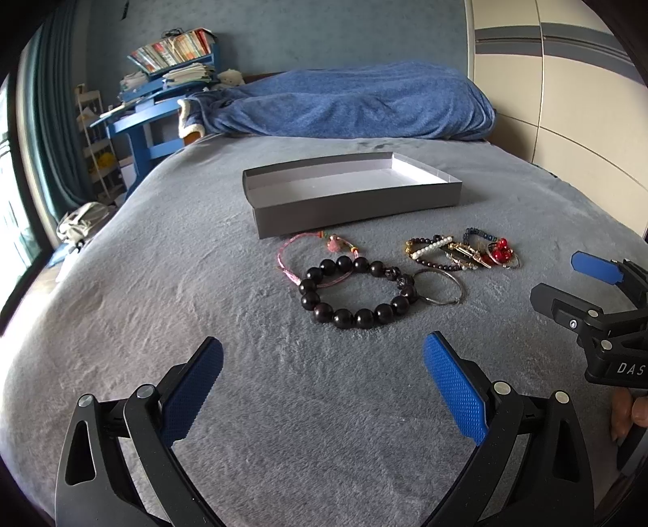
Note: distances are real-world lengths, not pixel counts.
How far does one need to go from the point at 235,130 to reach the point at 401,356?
100.6 cm

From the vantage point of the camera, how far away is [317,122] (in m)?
0.852

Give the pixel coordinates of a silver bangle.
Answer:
[439,285]

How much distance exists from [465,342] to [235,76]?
177.8 centimetres

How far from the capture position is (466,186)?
400mm

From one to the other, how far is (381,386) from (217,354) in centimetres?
9.2

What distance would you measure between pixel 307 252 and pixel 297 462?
0.607 ft

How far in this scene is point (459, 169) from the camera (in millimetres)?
489

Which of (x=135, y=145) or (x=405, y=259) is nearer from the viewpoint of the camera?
(x=405, y=259)

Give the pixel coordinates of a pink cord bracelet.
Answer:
(290, 259)

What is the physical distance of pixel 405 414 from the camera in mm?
115

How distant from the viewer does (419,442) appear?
0.331ft

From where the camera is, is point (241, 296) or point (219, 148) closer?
point (241, 296)

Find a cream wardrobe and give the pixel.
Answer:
[567, 81]

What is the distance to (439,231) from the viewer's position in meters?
0.267

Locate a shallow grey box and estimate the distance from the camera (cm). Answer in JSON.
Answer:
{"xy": [357, 211], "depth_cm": 27.4}

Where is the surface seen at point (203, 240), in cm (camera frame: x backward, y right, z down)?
(-26.8, -14.1, -3.3)

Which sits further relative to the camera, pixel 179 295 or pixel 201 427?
pixel 179 295

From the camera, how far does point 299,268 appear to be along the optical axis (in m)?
0.224

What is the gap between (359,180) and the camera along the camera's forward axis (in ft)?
1.301

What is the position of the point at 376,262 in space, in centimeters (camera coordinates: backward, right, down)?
(-20.9, 4.5, -0.5)

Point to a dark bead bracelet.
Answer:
(344, 316)

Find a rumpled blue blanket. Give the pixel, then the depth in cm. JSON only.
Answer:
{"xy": [357, 101], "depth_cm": 83.2}
